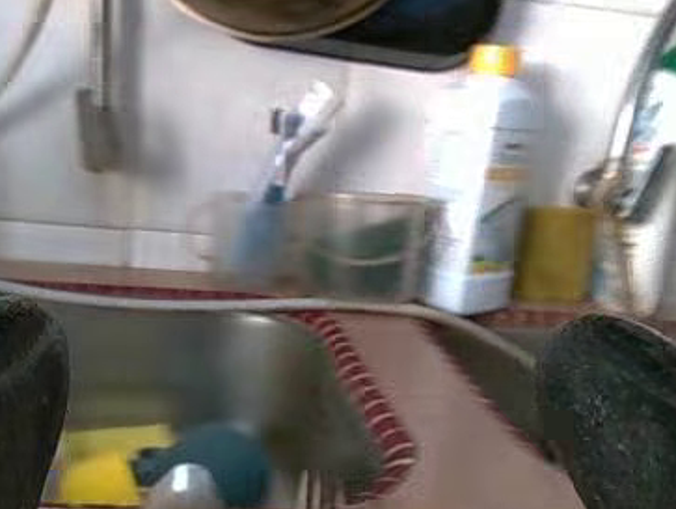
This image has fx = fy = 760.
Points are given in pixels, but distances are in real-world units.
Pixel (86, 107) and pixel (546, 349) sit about 550 millimeters from each other.
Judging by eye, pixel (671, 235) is 731 millimeters from the camera.
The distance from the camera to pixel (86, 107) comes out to 588 millimeters.
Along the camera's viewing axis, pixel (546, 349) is 105 millimeters out.
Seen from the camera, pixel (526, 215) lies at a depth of 744 millimeters.
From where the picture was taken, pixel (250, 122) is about 689 millimeters away.
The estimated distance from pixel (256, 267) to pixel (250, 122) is 137 millimeters.
